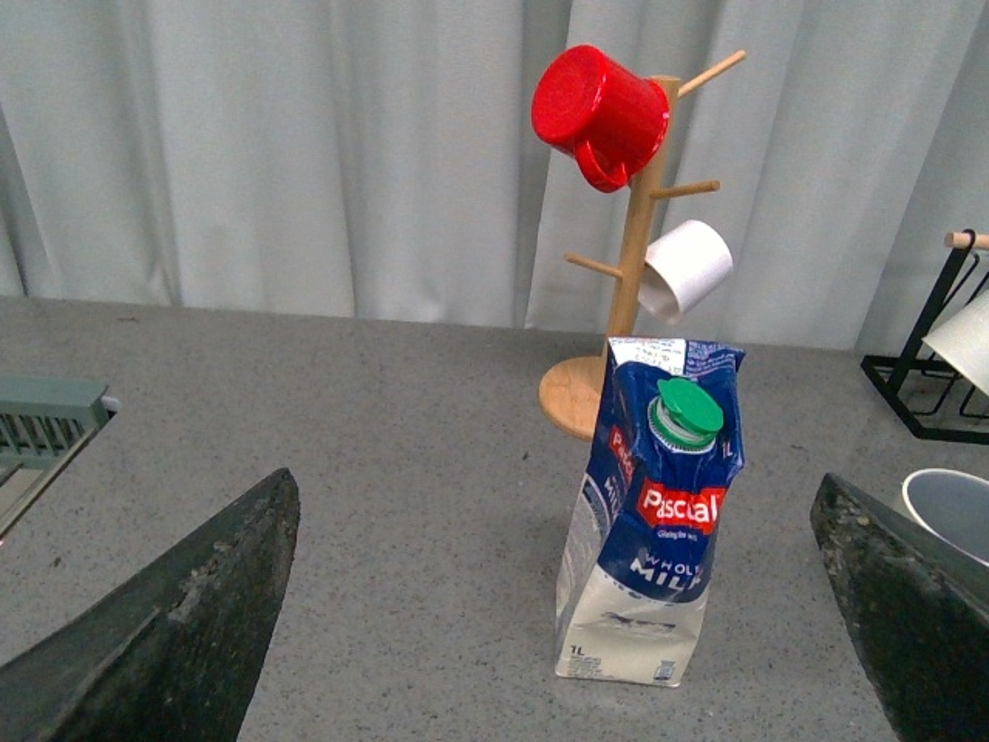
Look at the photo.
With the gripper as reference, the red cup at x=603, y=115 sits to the right.
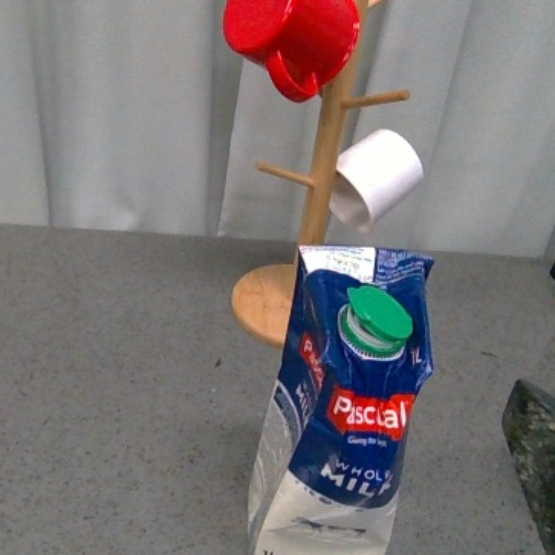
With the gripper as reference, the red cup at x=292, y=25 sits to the right.
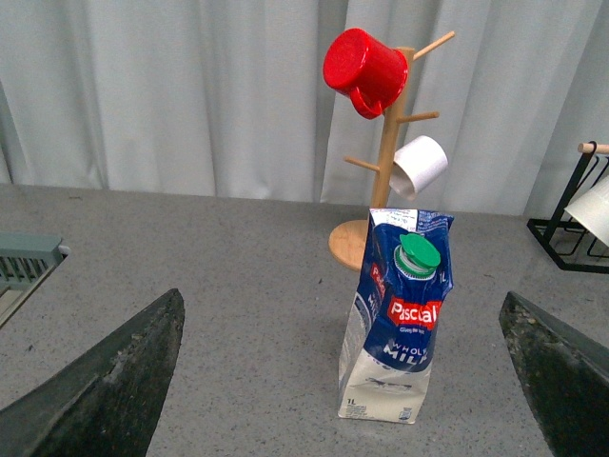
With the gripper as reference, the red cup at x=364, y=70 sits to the right.
